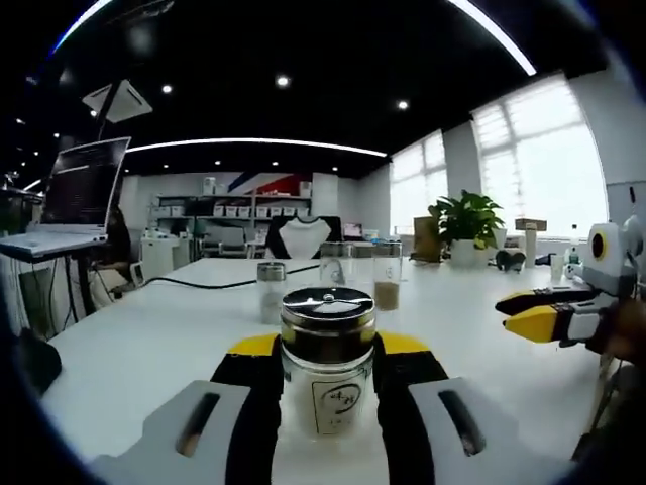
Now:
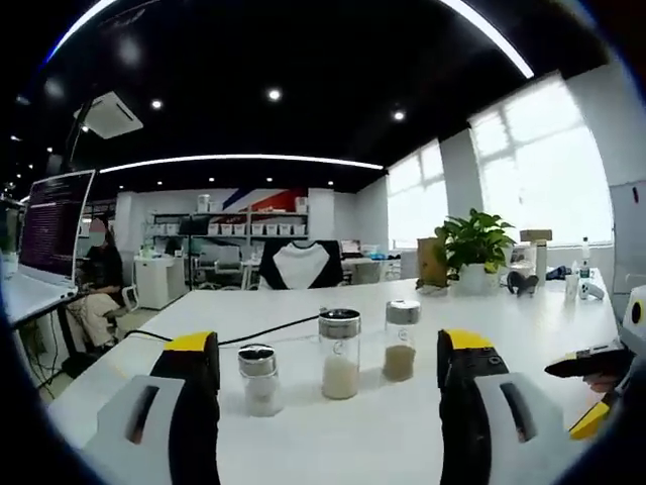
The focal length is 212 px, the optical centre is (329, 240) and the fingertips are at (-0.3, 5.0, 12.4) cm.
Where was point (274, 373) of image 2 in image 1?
[284, 281]
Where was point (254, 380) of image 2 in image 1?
[268, 285]
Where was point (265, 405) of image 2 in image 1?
[274, 312]
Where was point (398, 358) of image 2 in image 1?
[385, 291]
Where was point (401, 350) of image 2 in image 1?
[387, 285]
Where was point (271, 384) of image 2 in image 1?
[281, 291]
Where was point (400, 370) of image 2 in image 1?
[386, 301]
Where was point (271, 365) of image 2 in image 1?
[282, 274]
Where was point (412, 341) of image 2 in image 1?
[395, 278]
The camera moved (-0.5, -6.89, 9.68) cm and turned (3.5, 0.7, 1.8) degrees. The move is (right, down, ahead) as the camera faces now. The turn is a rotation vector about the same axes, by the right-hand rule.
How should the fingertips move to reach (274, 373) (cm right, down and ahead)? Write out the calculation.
In image 1: (284, 281)
Lens distortion: too large to triangulate
Depth by eye ≈ 19.9 cm
Right of the camera ≈ -6.3 cm
Down from the camera ≈ 15.0 cm
Offset = (right, down, depth) - fingertips = (-6.3, 15.0, 19.9) - (-0.3, 5.0, 12.4) = (-6.0, 10.0, 7.5) cm
Is that point where the fingertips would close? no
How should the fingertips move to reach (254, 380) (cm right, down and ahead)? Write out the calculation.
In image 1: (268, 285)
Lens distortion: too large to triangulate
Depth by eye ≈ 18.5 cm
Right of the camera ≈ -8.2 cm
Down from the camera ≈ 15.4 cm
Offset = (right, down, depth) - fingertips = (-8.2, 15.4, 18.5) - (-0.3, 5.0, 12.4) = (-7.9, 10.4, 6.1) cm
Is that point where the fingertips would close? no
